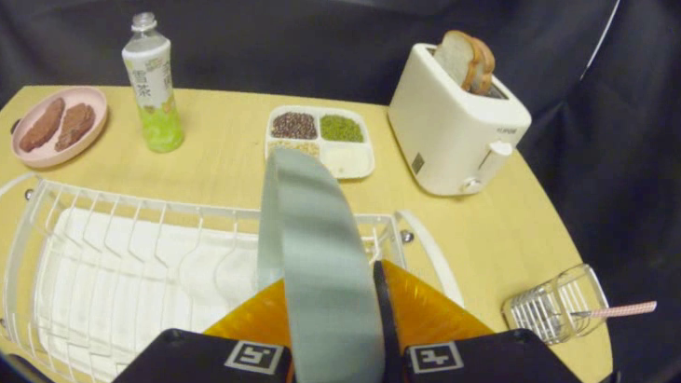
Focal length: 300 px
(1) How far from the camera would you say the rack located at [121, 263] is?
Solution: 26.0 centimetres
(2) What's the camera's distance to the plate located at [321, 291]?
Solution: 9.7 centimetres
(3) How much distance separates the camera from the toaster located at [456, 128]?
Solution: 34.0 centimetres
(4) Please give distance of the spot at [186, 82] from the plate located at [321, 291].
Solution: 62.4 centimetres
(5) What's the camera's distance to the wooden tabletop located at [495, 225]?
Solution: 42.8 centimetres
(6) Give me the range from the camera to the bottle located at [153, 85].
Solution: 30.6 centimetres
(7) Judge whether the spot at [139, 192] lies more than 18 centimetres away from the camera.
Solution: yes
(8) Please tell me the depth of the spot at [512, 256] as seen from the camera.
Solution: 39.1 centimetres
